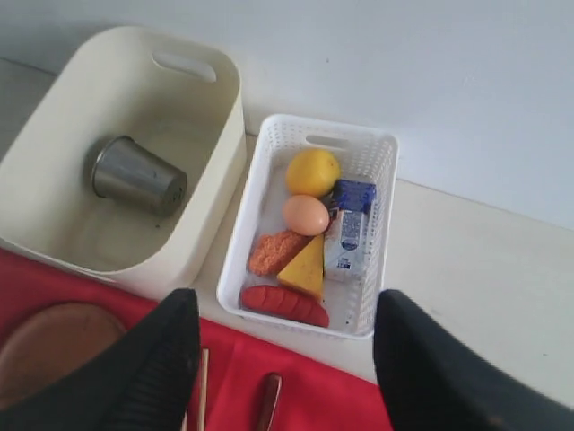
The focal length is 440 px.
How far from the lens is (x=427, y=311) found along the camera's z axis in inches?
18.66

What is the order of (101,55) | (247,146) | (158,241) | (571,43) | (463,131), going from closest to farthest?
(571,43)
(463,131)
(101,55)
(158,241)
(247,146)

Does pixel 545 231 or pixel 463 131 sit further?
pixel 545 231

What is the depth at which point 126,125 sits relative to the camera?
21.64 inches

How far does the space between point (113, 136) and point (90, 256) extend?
14.4cm

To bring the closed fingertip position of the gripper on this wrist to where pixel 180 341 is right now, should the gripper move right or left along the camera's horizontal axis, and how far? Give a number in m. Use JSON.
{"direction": "left", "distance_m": 0.025}

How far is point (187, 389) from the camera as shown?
108mm

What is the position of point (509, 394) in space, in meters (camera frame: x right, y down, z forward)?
(0.036, 0.031, 0.071)

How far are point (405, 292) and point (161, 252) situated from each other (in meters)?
0.267

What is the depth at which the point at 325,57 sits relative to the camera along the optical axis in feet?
1.325

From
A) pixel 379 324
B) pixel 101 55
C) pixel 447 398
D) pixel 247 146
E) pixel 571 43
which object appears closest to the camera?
pixel 447 398

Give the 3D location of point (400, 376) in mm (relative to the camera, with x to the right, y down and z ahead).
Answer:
(26, 40, 99)

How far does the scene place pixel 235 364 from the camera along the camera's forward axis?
451 millimetres

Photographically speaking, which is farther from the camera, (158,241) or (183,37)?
(158,241)

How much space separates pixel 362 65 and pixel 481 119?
0.384 ft

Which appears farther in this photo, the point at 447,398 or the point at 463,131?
the point at 463,131

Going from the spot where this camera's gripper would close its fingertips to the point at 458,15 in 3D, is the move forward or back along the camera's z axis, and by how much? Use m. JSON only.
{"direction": "forward", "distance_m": 0.193}

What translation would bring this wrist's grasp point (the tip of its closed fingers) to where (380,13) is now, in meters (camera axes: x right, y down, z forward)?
(0.071, -0.174, 0.217)

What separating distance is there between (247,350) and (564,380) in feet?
1.036

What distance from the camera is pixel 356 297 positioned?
0.479 m

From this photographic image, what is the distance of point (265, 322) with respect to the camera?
0.444 m

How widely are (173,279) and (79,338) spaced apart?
0.425ft

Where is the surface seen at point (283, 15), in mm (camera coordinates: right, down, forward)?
(-1, -154, 376)

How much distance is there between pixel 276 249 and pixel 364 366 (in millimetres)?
150

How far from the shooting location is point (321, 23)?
0.369 meters

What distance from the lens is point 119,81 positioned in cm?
51.0

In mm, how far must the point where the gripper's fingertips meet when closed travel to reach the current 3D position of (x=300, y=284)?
341
